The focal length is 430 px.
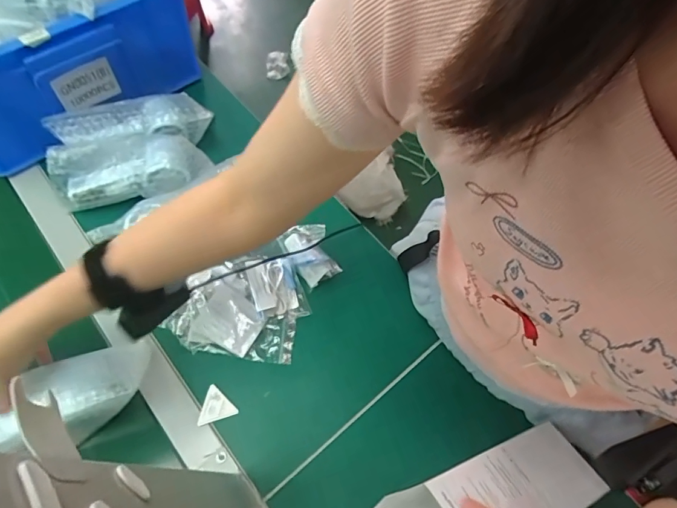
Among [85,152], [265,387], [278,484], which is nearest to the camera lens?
[278,484]

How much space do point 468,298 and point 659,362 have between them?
0.158 meters

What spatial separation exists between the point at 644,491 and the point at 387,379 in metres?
0.250

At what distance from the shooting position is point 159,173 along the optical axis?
539 millimetres

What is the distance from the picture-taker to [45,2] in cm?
50.8

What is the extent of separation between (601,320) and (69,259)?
59.1cm

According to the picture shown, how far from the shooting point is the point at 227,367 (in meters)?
0.491

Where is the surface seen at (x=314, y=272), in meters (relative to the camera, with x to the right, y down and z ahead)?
(-0.031, 0.023, 0.537)

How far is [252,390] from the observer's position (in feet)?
1.584

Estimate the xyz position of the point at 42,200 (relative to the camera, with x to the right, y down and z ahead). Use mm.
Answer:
(-393, -71, 566)

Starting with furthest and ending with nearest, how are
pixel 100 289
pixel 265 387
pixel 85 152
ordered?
pixel 85 152, pixel 265 387, pixel 100 289

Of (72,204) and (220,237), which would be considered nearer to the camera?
(220,237)

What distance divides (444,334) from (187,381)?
287 millimetres

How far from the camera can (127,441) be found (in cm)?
47.3

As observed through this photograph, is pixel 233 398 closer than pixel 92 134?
Yes

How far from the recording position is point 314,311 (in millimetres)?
525

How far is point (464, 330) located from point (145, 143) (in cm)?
45.5

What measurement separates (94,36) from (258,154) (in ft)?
1.229

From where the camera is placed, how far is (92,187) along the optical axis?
0.549m

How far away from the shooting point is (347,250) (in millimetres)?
546

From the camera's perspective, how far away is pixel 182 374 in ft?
1.566

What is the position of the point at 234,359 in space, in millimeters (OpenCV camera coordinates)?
(-120, 122, 495)

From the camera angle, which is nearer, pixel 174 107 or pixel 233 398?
pixel 233 398
